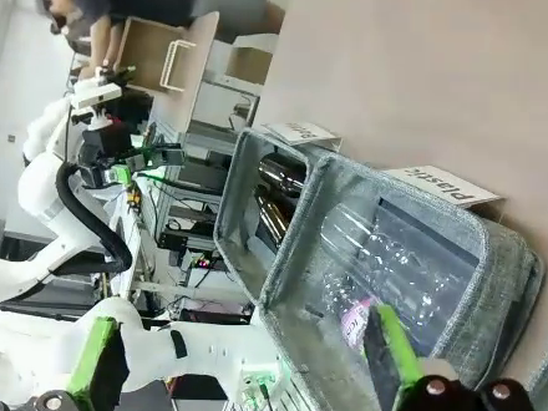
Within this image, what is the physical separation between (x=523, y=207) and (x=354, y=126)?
31.1 cm

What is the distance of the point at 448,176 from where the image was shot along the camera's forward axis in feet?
1.468

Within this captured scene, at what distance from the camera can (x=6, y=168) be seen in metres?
4.927

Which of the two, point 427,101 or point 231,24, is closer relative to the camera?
point 427,101

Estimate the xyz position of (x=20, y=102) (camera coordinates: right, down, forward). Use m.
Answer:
(-3.021, -1.243, 4.742)

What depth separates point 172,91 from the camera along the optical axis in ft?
7.857

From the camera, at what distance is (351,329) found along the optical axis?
1.559 ft

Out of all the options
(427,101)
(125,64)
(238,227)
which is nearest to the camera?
(427,101)

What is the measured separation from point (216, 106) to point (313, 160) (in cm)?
267.1

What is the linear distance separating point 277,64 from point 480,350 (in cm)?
73.5

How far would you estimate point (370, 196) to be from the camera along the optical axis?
544 millimetres

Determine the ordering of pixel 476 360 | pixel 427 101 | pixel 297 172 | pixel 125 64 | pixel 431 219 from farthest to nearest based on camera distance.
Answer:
pixel 125 64
pixel 297 172
pixel 427 101
pixel 431 219
pixel 476 360

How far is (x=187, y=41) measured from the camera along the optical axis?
90.86 inches

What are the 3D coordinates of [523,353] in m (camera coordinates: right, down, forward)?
(0.217, 0.126, 0.336)

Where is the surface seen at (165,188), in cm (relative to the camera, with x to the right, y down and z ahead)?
(-54.8, -8.5, 223.4)

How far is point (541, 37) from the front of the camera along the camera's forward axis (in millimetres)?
364

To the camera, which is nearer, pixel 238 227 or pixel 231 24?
pixel 238 227

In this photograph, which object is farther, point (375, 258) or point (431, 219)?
point (375, 258)

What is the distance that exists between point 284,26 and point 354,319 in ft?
2.190

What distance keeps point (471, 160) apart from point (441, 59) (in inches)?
5.39

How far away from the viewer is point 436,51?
50.0 cm

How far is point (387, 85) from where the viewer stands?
1.893 feet

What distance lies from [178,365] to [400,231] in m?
0.592
